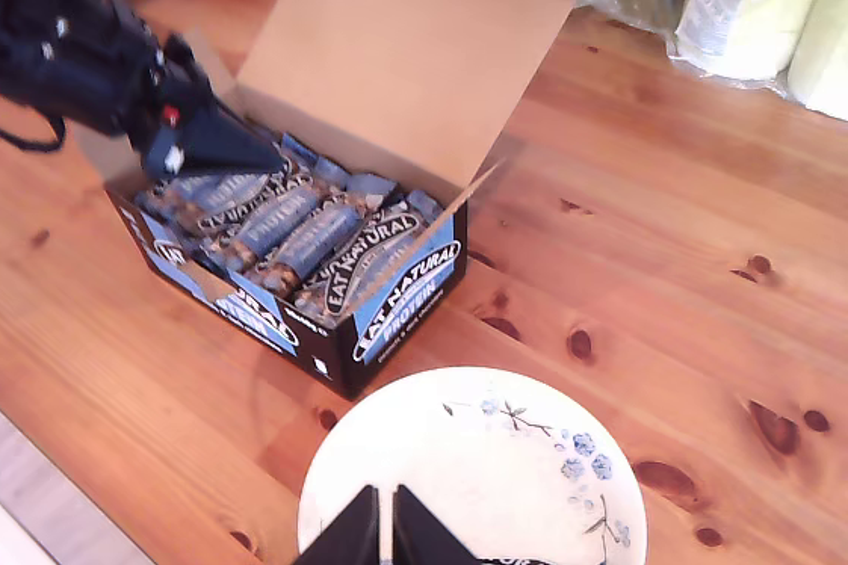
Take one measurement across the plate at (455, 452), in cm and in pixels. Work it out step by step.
True size ≈ 19.0 cm
Opposite edges: (328, 435), (645, 540)
Size in pixels = √((645 - 328)² + (540 - 435)²) = 334 px
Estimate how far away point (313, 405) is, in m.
0.48
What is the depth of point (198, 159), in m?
0.37
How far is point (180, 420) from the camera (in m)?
0.49
